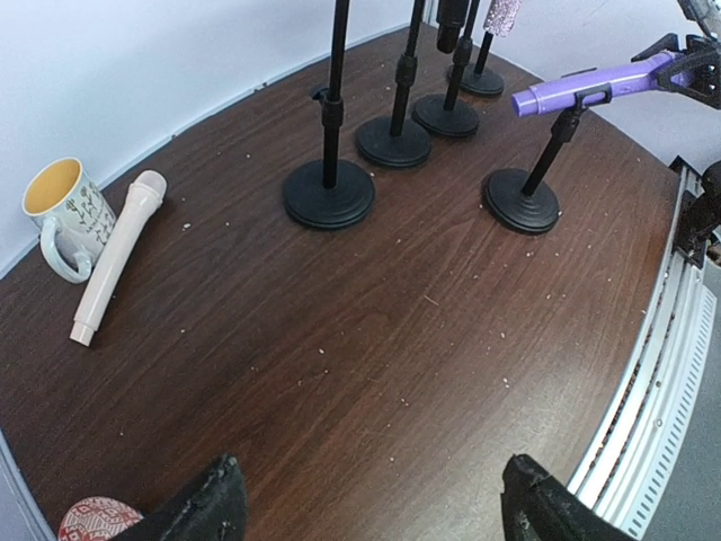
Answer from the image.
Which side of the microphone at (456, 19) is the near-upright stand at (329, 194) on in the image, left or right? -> left
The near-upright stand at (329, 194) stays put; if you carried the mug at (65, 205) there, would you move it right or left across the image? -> right
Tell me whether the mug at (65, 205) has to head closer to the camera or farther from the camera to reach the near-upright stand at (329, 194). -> farther
